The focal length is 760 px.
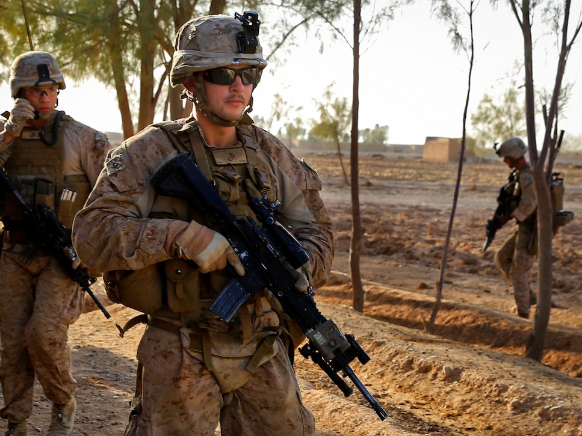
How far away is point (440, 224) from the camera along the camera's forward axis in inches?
684

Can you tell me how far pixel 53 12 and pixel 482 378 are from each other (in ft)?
22.6

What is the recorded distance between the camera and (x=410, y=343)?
6.88 metres

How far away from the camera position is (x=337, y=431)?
4.48m

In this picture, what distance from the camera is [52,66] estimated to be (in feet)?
13.8

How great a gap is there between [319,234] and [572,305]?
8124 millimetres

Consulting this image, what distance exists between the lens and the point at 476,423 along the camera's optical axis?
214 inches

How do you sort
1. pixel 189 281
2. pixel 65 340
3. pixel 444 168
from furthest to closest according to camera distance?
pixel 444 168 → pixel 65 340 → pixel 189 281

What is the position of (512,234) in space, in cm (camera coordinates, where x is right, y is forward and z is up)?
(268, 922, -20)

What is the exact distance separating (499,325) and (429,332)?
783 mm

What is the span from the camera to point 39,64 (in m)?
4.11

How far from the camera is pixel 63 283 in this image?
397 cm

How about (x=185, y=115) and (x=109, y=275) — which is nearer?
(x=109, y=275)

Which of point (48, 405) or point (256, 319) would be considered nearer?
point (256, 319)

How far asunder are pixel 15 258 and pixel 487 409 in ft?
11.5

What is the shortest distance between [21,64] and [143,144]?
1.89 m

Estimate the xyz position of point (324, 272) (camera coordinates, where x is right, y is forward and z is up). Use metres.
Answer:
(0.12, 2.79, -0.20)

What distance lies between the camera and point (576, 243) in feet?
47.8

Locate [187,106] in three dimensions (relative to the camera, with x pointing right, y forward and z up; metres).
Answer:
(-1.17, 8.65, 1.26)

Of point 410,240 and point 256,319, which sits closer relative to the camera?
point 256,319

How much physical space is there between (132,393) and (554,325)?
509 cm

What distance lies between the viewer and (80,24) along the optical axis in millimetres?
9378

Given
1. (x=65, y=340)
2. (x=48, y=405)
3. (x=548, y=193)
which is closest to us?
(x=65, y=340)
